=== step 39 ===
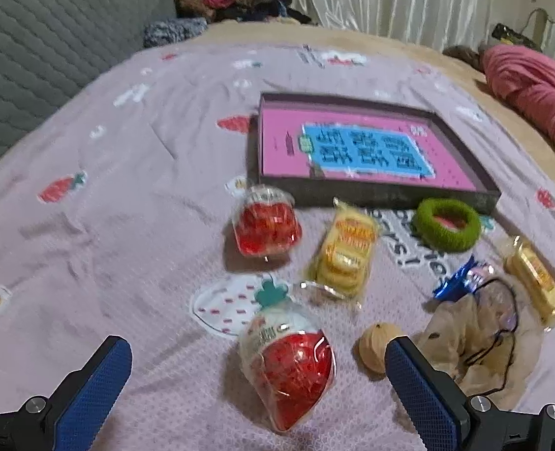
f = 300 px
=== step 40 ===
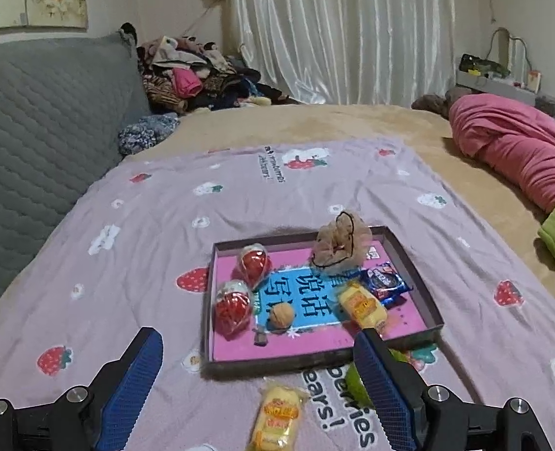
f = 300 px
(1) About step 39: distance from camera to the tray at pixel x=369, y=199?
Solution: 0.310 meters
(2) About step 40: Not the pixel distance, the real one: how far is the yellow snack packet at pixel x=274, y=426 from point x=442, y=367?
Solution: 0.221 meters
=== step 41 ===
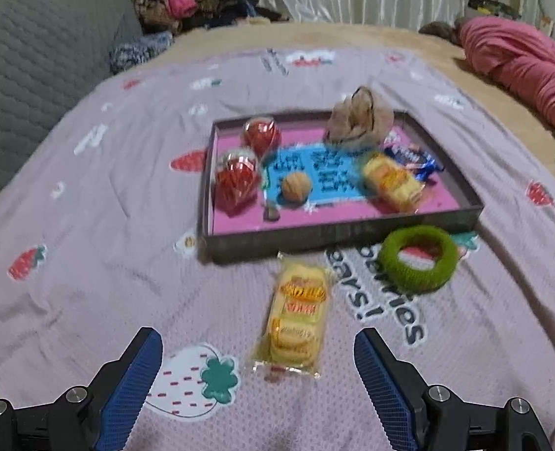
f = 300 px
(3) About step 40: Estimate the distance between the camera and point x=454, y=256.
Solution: 0.479 meters
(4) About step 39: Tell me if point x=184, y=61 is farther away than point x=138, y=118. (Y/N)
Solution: Y
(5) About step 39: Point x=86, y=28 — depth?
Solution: 0.620 meters
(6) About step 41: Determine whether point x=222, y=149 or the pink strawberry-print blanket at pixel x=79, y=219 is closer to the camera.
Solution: the pink strawberry-print blanket at pixel x=79, y=219
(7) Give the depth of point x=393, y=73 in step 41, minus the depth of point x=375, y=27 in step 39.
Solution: -1.518 meters
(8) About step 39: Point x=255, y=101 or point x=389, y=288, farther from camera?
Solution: point x=255, y=101
